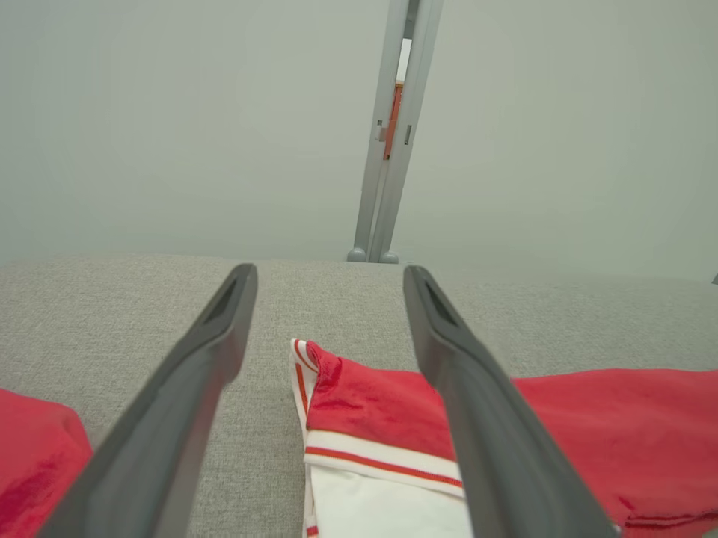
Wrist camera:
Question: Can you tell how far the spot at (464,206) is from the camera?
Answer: About 77.8cm

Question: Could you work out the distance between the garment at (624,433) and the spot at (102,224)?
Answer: About 79.7cm

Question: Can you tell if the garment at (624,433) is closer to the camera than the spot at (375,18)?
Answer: Yes

